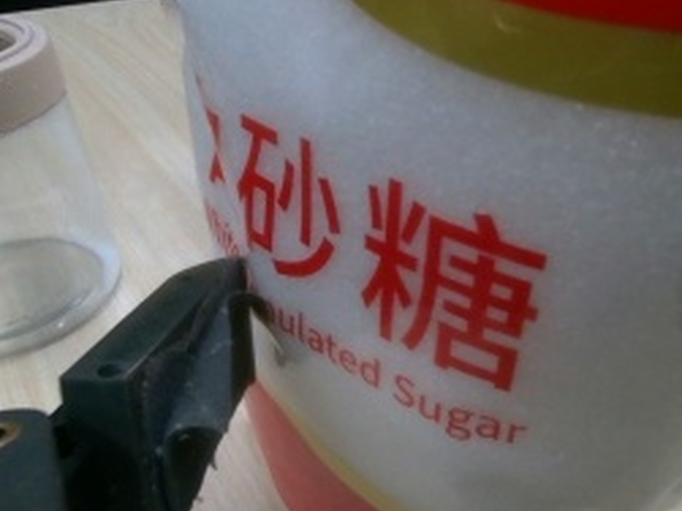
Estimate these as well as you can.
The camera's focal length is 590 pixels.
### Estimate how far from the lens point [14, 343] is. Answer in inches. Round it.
~8 in

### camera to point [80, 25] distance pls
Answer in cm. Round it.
~53 cm

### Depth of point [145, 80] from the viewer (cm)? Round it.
~43 cm

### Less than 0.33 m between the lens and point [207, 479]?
Yes

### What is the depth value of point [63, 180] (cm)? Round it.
~21 cm

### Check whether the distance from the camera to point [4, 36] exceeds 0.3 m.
No

